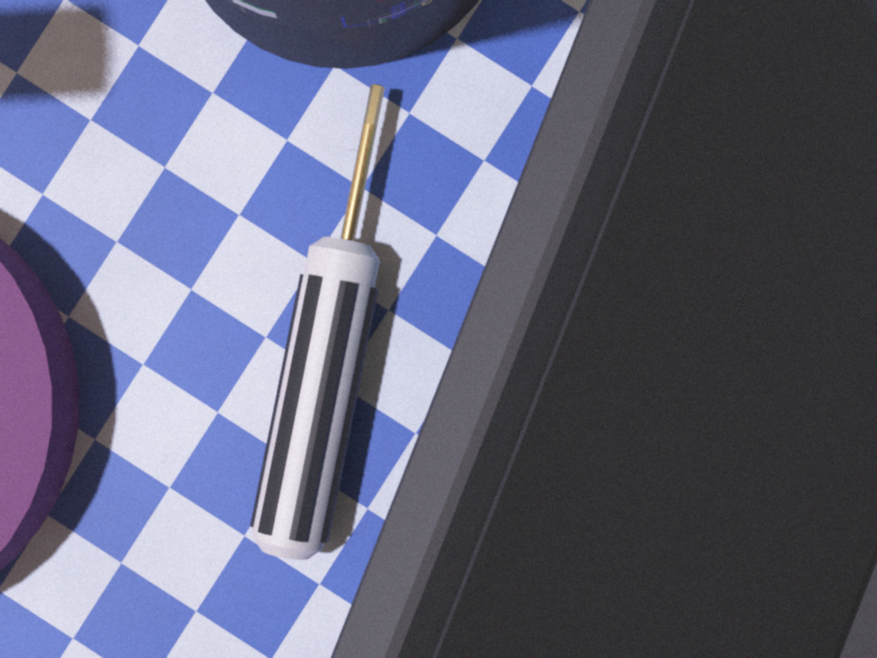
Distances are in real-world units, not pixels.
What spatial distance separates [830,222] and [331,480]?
15.2 cm

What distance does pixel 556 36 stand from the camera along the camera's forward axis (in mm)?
350

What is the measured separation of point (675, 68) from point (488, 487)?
0.05m

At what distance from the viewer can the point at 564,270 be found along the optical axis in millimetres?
156

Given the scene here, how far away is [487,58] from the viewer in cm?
35.0

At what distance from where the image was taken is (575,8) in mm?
350

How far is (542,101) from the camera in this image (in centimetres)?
35.0

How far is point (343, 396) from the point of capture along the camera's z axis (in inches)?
13.11

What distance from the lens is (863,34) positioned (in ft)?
0.69

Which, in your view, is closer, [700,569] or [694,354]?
[694,354]

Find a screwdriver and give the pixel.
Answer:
(320, 379)

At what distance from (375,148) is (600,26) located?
19.8cm

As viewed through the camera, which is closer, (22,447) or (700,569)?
(700,569)

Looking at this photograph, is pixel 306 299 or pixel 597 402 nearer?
pixel 597 402

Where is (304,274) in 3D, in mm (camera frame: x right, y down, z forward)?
(-33, -13, 337)

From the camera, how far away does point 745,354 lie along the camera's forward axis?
0.21 m

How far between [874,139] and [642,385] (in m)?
0.08

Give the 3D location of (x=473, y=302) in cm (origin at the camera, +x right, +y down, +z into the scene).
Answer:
(0.4, -0.3, 15.6)
